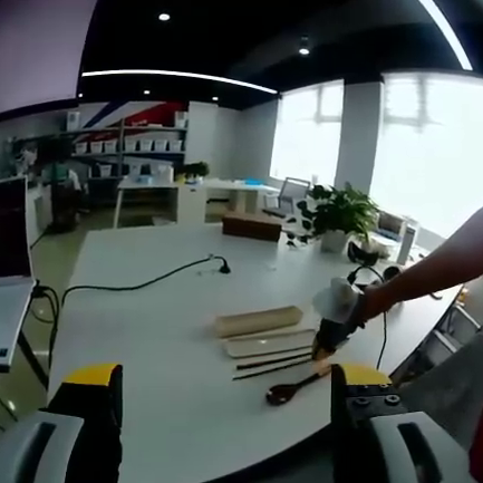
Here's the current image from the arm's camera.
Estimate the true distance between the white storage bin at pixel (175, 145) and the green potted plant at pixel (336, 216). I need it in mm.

5217 mm

